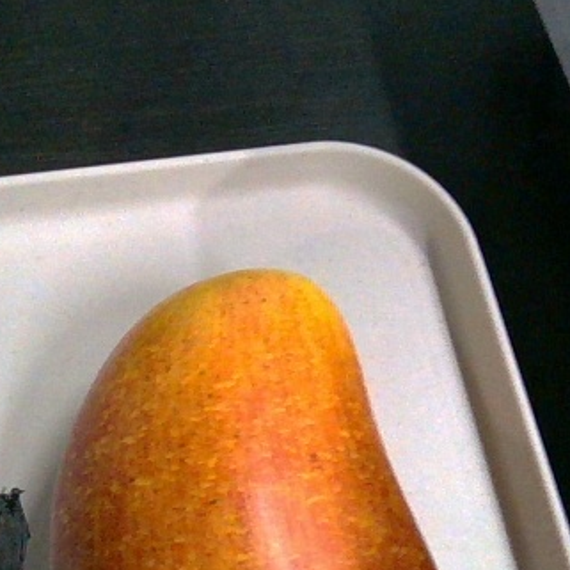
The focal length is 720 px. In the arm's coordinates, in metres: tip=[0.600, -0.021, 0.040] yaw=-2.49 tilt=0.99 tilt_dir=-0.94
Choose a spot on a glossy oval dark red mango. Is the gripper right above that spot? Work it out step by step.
Glossy oval dark red mango: at (256, 554)
Where the gripper would land: (305, 504)
Offset right in the picture: about -0.007 m
Offset up in the picture: about -0.007 m
Picture right, in the arm's axes = (cos(yaw), sin(yaw)) = (cos(-2.49), sin(-2.49)) = (-0.795, -0.606)
Picture up, in the arm's axes = (-sin(yaw), cos(yaw)) = (0.606, -0.795)
Move = offset right * picture right + offset up * picture up = -0.007 * (-0.795, -0.606) + (-0.007) * (0.606, -0.795) = (0.001, 0.010) m
Target = tip + move = (0.600, -0.021) + (0.001, 0.010) = (0.601, -0.011) m
Distance to move = sqrt(0.001^2 + 0.010^2) = 0.010 m
Lined up (within 0.02 m)? 0.010 < 0.02, so yes
